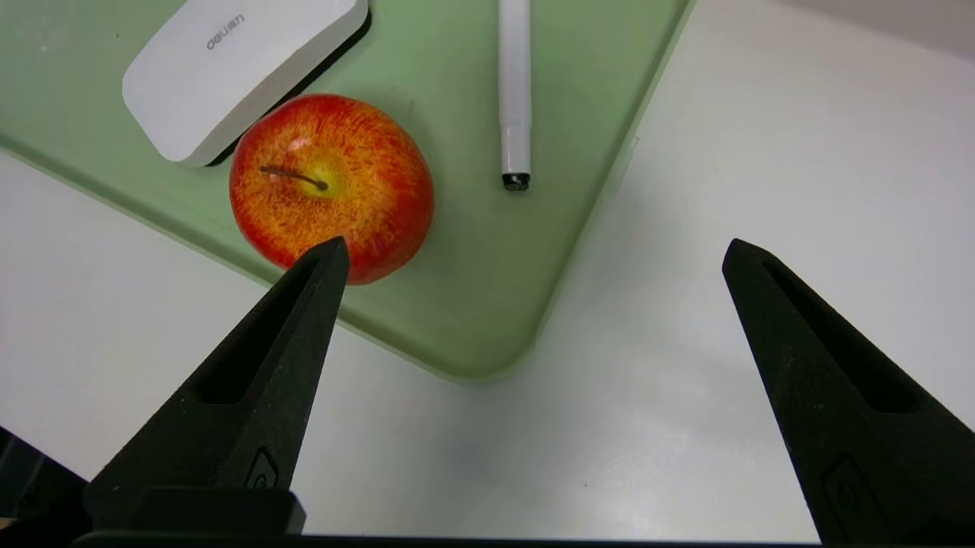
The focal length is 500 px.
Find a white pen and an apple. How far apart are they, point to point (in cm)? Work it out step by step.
White pen: at (516, 151), depth ≈ 22.7 cm
Apple: at (330, 173), depth ≈ 18.8 cm
Difference across the image ≈ 7.5 cm
Depth difference = 22.7 − 18.8 = 3.9 cm
Straight-line distance = √(difference across the image² + depth difference²) = √(7.5² + 3.9²) = 8.5 cm
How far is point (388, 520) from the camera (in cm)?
24.0
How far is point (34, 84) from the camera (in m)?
0.29
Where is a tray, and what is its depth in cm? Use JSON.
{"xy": [455, 310], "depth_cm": 24.1}
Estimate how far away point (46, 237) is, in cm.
28.2
